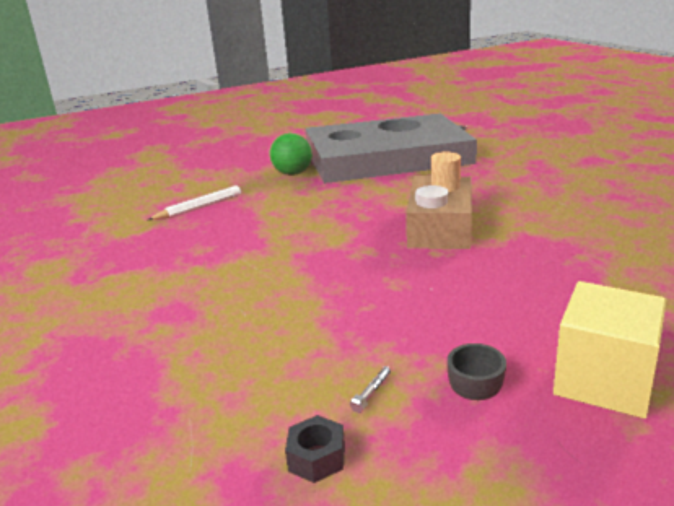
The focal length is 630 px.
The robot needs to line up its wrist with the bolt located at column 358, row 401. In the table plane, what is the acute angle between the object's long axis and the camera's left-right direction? 57 deg
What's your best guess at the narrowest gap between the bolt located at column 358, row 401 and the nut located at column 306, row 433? 0.02 metres
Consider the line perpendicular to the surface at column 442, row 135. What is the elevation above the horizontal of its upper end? 89 deg
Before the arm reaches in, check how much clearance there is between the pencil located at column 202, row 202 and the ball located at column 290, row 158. 0.05 metres
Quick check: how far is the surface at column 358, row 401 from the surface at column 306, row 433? 0.03 metres
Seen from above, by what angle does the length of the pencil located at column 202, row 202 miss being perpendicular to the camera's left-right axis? 53 deg
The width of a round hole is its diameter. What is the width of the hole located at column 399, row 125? 0.05 metres
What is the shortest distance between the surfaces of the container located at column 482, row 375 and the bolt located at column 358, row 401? 0.03 metres
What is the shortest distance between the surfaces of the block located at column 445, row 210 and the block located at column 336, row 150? 0.09 metres
